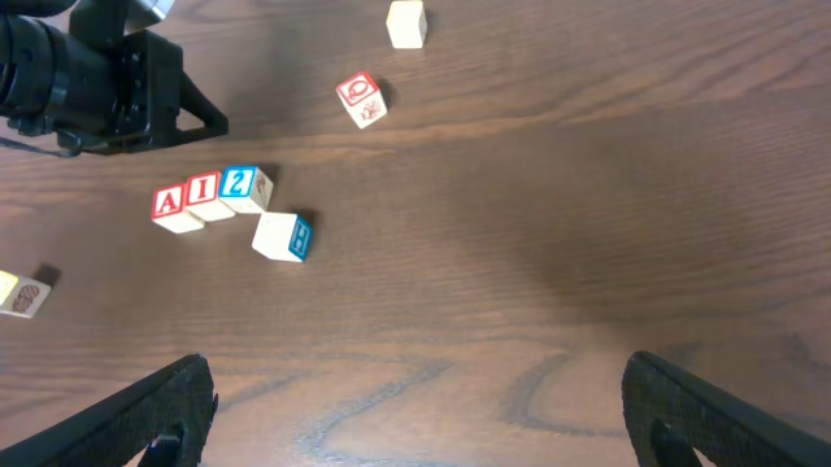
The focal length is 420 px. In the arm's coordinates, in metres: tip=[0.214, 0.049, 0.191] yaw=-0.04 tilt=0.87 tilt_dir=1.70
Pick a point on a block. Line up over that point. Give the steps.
Block: at (283, 234)
Where the gripper would land: (474, 410)
Error right in the picture ≈ -0.133 m
Error up in the picture ≈ 0.122 m
Picture right, in the arm's axes = (cos(yaw), sin(yaw)) = (cos(-0.04), sin(-0.04)) = (0.999, -0.040)
Picture up, in the arm's axes = (-sin(yaw), cos(yaw)) = (0.040, 0.999)
Move = error right × picture right + error up × picture up = -0.133 × (0.999, -0.040) + 0.122 × (0.040, 0.999) = (-0.128, 0.127) m
Target = tip + move = (0.214, 0.049) + (-0.128, 0.127) = (0.086, 0.176) m
Distance to move = √((-0.128)² + 0.127²) = 0.180 m
Lined up to begin with (within 0.02 m)? 0.180 ≥ 0.02, so no
